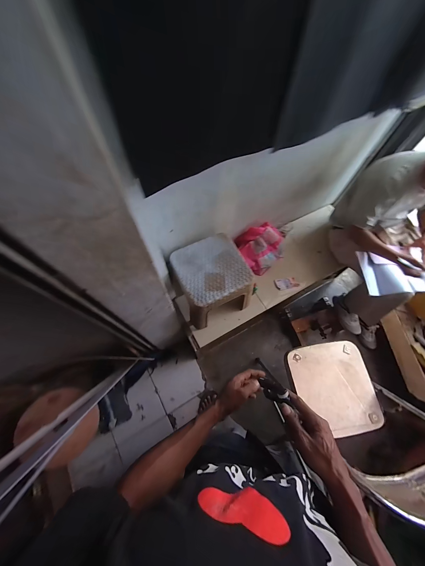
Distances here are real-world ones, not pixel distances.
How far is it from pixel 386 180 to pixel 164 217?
34.51 inches

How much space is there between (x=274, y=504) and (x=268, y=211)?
106.1 cm

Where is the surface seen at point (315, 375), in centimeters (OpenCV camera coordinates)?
(46.4, 41.8, 98.4)

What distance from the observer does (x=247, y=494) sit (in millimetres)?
269

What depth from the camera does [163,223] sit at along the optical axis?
0.786 meters

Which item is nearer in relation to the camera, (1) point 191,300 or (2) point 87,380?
(1) point 191,300

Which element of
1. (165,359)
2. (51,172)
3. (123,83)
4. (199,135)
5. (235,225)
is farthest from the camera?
(165,359)

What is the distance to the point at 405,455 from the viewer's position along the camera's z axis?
3.644 ft

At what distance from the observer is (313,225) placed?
127.4 cm

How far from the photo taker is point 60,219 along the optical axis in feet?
0.975

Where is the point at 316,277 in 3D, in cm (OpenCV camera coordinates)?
(61.0, -3.5, 129.0)

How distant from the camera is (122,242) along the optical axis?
0.405 m

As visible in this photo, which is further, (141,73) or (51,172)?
(141,73)

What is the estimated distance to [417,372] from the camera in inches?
46.62

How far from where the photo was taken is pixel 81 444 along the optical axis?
2.852ft

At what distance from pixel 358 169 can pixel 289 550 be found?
4.964ft

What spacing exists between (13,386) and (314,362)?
1.230 meters

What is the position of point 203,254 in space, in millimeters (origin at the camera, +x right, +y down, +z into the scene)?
(-37, -121, 916)

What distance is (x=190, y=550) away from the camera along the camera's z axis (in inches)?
7.47

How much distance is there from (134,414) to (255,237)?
1.134 meters

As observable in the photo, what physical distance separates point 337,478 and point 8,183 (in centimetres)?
60.1

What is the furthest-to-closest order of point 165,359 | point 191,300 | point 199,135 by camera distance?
point 165,359 > point 191,300 > point 199,135

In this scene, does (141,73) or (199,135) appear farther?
(199,135)
